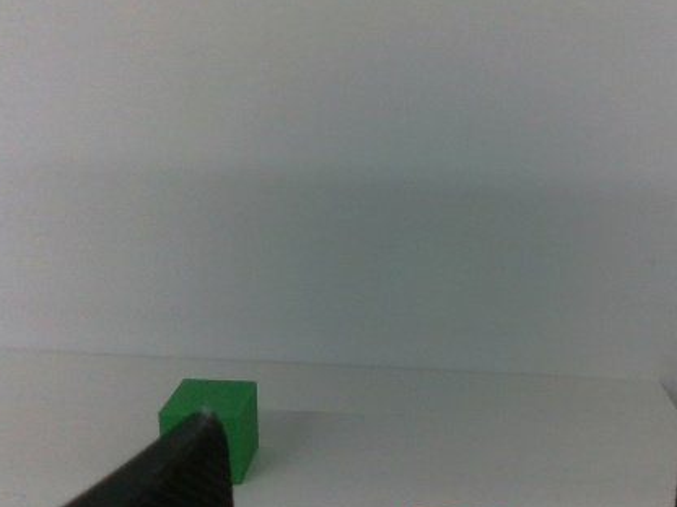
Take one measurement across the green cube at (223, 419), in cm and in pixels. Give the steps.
Actual size ≈ 6.7 cm
Opposite edges: (177, 388), (258, 442)
Apparent size = √((258 - 177)² + (442 - 388)²) = 97 px
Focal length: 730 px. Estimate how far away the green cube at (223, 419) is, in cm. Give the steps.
Distance from the camera = focal length · actual size / apparent size = 730 · 6.7 / 97 = 50.4 cm
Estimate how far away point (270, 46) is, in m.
0.571
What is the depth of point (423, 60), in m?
0.572
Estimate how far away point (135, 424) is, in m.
0.548
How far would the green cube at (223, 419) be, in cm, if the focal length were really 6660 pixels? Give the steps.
Distance from the camera = focal length · actual size / apparent size = 6660 · 6.7 / 97 = 460.0 cm
